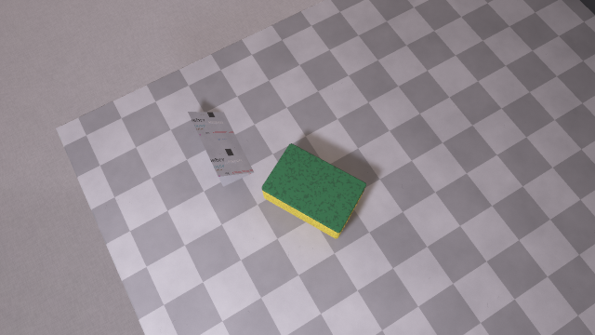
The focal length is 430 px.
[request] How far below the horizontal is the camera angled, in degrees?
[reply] around 69°
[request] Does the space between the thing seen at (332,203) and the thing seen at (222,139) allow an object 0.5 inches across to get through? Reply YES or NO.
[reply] YES
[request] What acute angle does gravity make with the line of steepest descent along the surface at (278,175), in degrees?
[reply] around 90°
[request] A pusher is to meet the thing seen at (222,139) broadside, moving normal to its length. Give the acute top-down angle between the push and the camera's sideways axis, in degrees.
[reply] around 26°
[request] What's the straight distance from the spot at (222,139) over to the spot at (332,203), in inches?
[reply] around 6.6 inches
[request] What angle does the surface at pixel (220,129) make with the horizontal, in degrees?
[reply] around 40°
